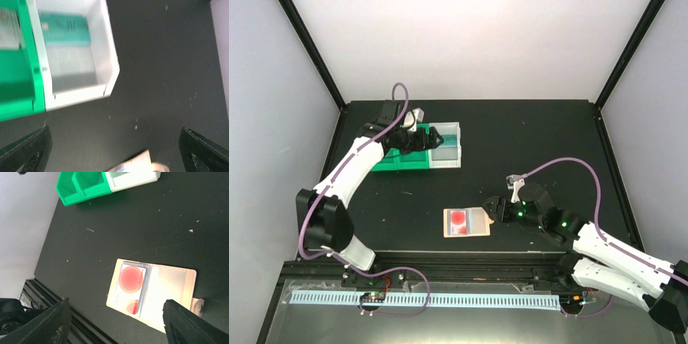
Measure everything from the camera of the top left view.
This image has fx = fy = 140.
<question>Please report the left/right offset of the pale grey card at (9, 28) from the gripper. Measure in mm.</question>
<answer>Best guess: 170 millimeters to the left.</answer>
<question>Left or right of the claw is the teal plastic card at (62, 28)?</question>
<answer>From what I can see, left.</answer>
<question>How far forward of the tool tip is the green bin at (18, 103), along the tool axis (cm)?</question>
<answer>About 8.8 centimeters along the axis.</answer>
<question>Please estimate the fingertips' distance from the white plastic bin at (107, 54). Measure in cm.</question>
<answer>About 17.5 centimeters from the white plastic bin at (107, 54).</answer>
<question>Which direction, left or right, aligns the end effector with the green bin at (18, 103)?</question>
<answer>Left.</answer>
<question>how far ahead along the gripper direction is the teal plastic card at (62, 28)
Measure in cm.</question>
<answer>20.9 centimeters ahead.</answer>
